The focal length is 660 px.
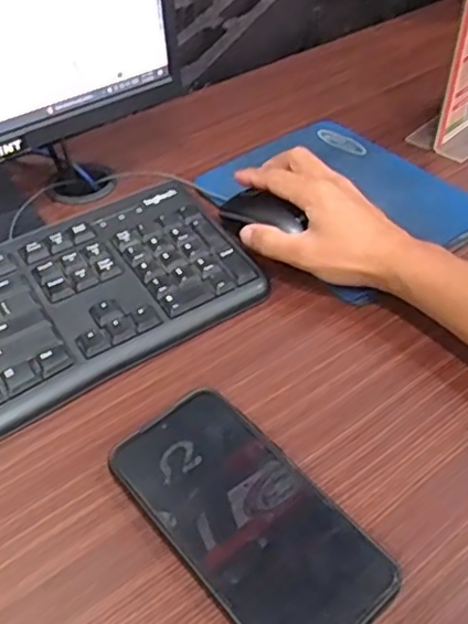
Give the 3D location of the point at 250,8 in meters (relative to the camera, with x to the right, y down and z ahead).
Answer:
(0.019, -0.353, 0.752)

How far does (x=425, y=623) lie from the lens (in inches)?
13.31

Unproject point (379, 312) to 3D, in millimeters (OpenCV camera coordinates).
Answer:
(107, 0, 487)

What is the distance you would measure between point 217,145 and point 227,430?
396mm

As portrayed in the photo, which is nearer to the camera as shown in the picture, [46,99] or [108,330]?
[108,330]

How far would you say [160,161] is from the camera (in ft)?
2.253

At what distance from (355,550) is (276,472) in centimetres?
5.9

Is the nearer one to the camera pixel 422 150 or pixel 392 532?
pixel 392 532

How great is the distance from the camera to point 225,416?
1.337ft

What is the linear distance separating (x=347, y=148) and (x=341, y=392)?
29.2 cm

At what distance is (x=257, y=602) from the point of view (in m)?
0.339

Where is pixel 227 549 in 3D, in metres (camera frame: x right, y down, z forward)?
(-0.003, 0.124, 0.357)

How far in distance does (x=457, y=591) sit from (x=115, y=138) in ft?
1.675

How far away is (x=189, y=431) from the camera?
0.402 metres

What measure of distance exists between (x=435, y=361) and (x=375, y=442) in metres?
0.081

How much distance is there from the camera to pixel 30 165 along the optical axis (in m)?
0.643

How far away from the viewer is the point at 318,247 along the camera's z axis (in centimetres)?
47.0

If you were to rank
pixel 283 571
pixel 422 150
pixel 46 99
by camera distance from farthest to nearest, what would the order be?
pixel 422 150 > pixel 46 99 > pixel 283 571

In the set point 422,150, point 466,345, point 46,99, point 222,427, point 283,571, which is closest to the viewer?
point 283,571

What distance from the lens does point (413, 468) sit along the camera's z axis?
1.298ft

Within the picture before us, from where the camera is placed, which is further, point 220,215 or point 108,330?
point 220,215

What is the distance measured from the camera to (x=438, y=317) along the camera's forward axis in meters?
0.446

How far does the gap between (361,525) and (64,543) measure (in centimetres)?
16.1
